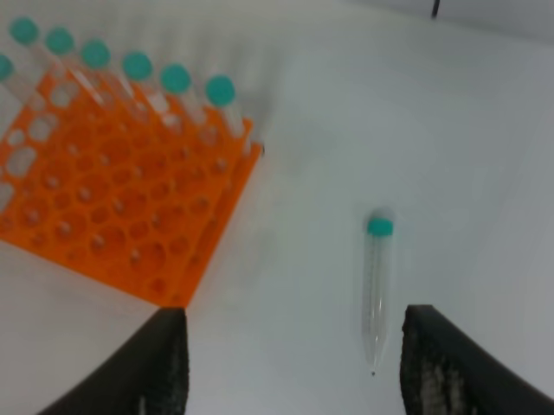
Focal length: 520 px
Question: Estimate how far from the lens the rack @ (113, 217) is. In m, please. Tell me briefly.
Answer: Estimated at 0.408 m.

Question: Can you see the tube? (yes/no)
Answer: yes

